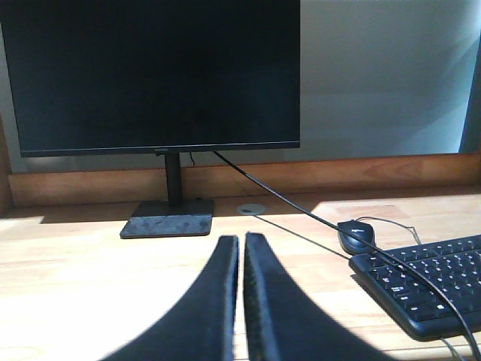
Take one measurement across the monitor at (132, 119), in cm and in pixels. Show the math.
Real size: about 52.3 cm
Edges: (15, 119), (299, 119)
Size in the image = 299 - 15 = 284 px
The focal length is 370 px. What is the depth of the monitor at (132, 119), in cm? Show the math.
Distance from the camera = focal length * real size / size in the image = 370 * 52.3 / 284 = 68.1 cm
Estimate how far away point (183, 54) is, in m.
0.670
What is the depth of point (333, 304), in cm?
50.5
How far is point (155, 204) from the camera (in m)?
0.838
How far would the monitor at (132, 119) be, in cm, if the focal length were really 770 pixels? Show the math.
Distance from the camera = focal length * real size / size in the image = 770 * 52.3 / 284 = 141.8 cm
